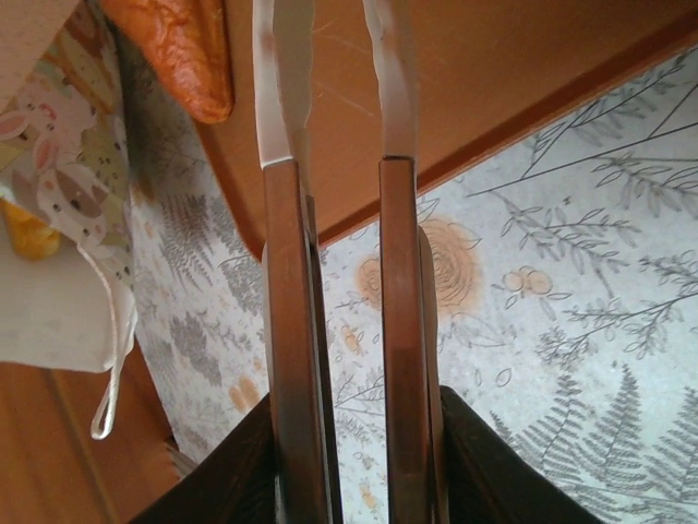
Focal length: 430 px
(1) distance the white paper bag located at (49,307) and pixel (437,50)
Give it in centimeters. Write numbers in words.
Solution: Thirty-five centimetres.
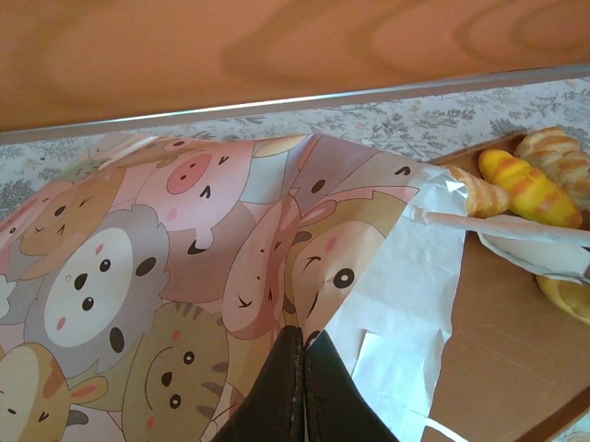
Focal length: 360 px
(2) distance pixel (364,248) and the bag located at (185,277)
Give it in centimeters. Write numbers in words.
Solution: Nine centimetres.
